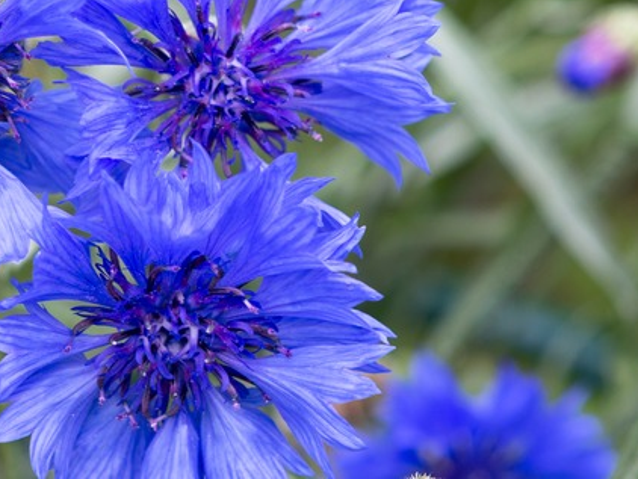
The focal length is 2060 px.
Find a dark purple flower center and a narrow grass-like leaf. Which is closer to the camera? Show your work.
Dark purple flower center: pixel (176, 337), depth: about 19.7 cm
Narrow grass-like leaf: pixel (532, 163), depth: about 25.5 cm
Depths: 19.7 < 25.5
Closer: dark purple flower center
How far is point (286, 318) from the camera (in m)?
0.194
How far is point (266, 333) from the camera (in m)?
0.195
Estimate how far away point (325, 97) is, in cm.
20.3
